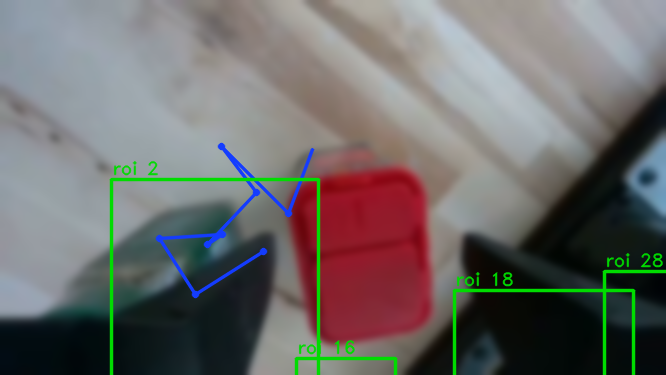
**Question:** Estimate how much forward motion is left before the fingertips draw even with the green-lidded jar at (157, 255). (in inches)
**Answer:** 0.4in.

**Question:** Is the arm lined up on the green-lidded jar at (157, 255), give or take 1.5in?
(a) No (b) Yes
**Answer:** (a) No

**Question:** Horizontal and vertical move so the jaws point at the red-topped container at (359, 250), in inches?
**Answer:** Left 0.1in, down 0.2in.

